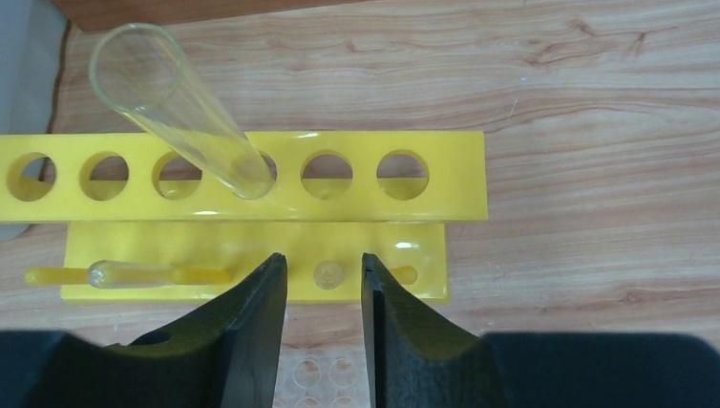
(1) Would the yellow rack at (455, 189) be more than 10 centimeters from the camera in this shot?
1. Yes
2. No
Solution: 1
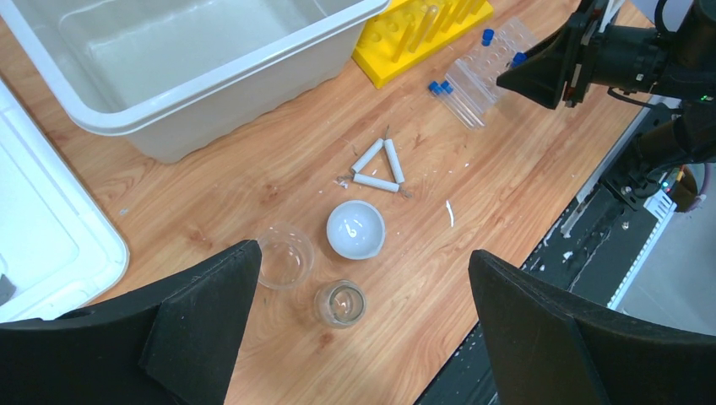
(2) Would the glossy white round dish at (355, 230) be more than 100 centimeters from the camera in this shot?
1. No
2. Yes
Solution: 1
